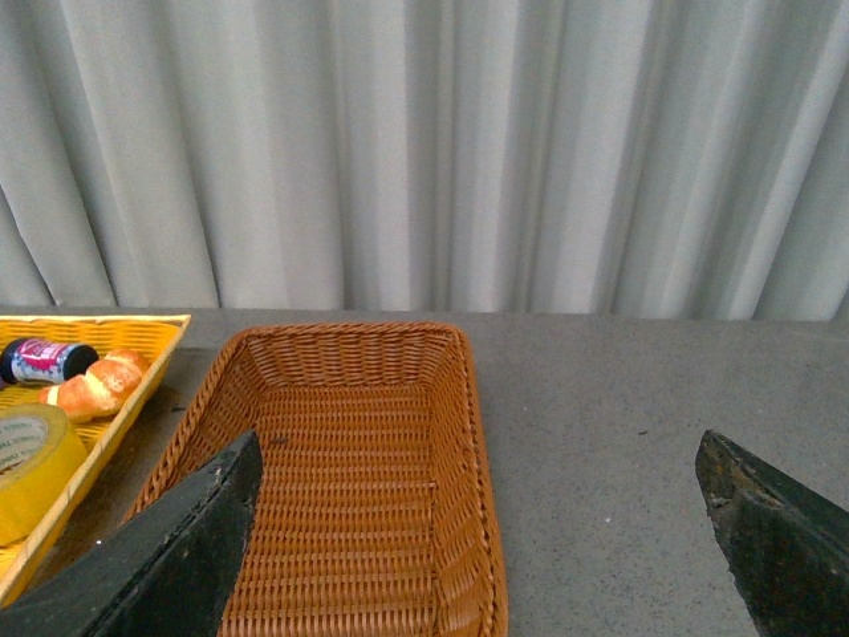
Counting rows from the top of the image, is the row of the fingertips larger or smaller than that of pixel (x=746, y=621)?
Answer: Smaller.
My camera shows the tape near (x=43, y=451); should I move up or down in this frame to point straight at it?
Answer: Down.
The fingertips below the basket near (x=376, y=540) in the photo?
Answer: No.
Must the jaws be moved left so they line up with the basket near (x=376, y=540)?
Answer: Yes.
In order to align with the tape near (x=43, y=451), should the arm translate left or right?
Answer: Left.
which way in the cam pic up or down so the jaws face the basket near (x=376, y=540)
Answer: Down.
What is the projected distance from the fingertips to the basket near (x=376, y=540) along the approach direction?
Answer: Around 180mm.
